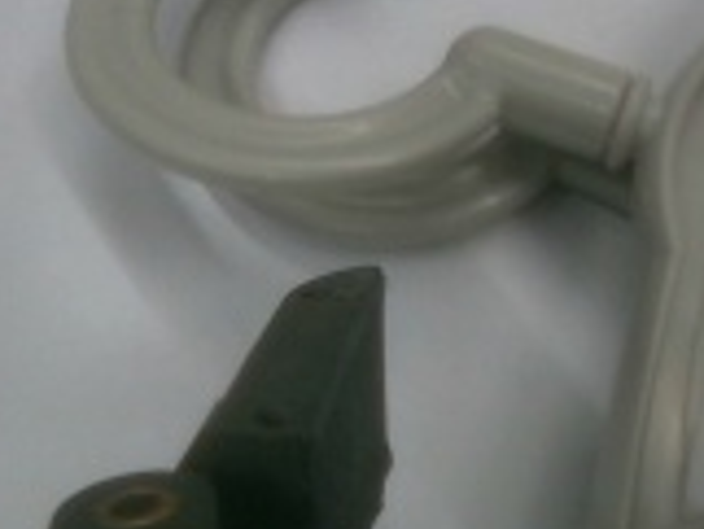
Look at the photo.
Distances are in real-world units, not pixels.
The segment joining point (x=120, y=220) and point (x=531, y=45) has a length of 66 mm.
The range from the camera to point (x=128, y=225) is 149 mm.
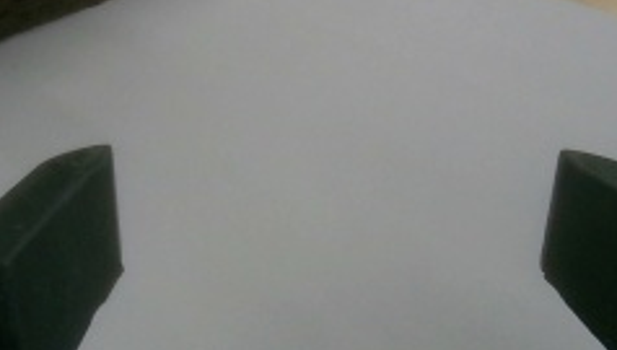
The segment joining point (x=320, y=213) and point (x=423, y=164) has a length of 65 mm.
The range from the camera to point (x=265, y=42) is 373 mm.
